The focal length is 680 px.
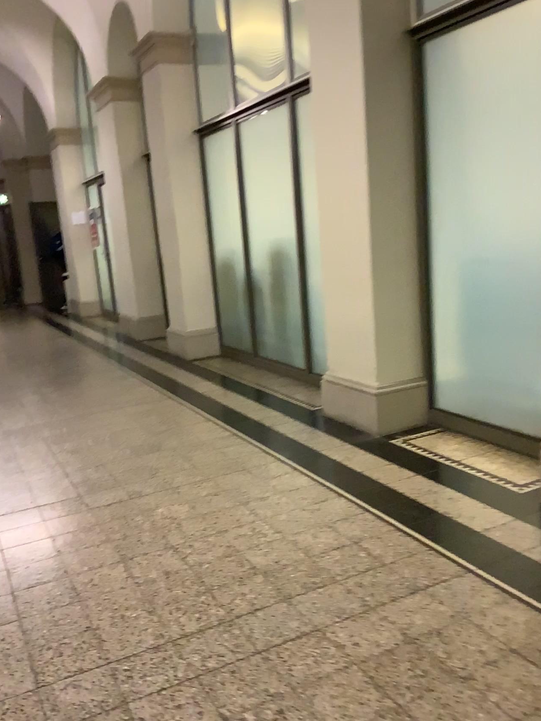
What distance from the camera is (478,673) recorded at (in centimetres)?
182

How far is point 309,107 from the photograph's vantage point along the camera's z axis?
3.93 metres

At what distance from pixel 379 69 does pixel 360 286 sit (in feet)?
3.86

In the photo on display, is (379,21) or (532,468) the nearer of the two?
(532,468)

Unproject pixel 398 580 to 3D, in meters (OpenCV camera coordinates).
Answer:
(0.44, 0.75, 2.32)

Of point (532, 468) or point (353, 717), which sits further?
point (532, 468)

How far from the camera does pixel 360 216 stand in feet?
12.4

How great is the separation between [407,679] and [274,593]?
59 cm

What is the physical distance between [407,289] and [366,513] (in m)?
1.56

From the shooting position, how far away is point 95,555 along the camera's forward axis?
265cm

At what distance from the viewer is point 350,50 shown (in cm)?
357

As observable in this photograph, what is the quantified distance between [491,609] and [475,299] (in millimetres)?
1864

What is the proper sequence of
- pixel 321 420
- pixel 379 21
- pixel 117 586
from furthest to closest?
pixel 321 420, pixel 379 21, pixel 117 586

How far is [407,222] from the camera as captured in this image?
3895 millimetres

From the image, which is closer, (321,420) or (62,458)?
(62,458)

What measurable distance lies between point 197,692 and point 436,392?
2667 millimetres

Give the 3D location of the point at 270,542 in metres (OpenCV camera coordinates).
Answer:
(0.00, 0.71, 2.66)

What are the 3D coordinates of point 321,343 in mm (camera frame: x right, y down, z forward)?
(351, -112, 4629)

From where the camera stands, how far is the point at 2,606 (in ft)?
7.67

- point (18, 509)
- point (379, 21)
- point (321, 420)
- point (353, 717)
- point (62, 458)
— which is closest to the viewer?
point (353, 717)

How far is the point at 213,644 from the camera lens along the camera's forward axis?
2039mm

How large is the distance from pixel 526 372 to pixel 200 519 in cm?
168

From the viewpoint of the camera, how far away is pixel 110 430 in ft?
14.3
